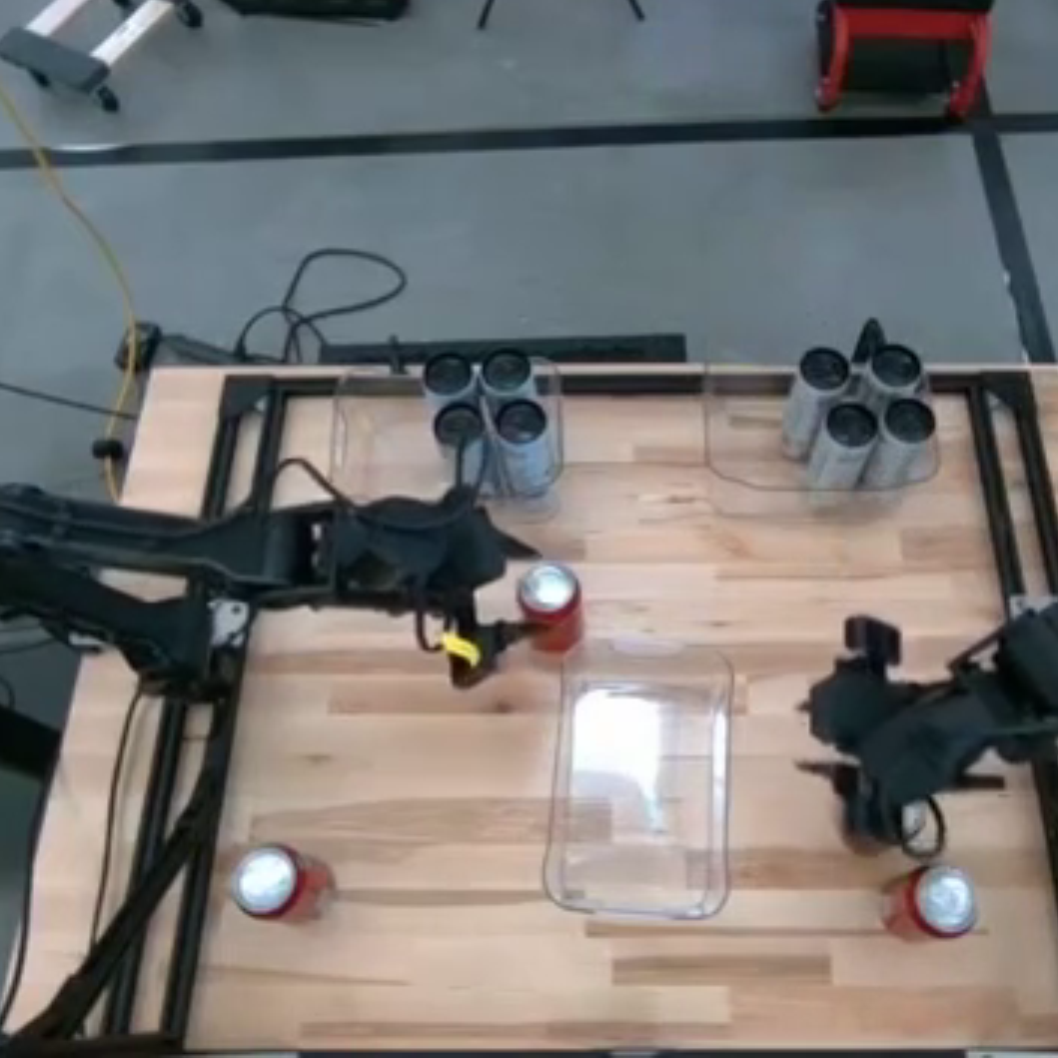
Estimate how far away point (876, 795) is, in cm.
73.9
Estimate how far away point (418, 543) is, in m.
0.74
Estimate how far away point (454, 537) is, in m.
0.81
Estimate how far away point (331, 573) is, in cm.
75.0
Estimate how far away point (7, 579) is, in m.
0.75
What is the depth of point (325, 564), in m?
0.75
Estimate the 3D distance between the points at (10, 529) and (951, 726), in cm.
65.9
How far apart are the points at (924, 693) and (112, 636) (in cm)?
70.1
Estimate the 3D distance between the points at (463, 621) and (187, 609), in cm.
28.1
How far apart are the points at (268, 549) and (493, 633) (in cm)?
19.8
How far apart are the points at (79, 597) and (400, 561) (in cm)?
30.7
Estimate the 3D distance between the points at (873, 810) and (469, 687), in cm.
35.3
